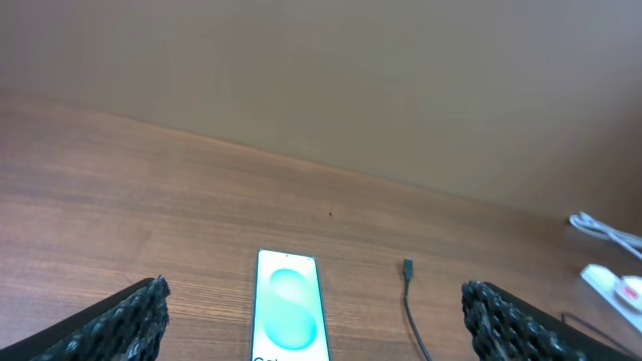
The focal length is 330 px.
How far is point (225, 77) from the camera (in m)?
0.55
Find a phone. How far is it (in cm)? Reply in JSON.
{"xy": [288, 326], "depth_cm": 29.4}
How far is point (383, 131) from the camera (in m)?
0.63
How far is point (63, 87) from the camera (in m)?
0.53
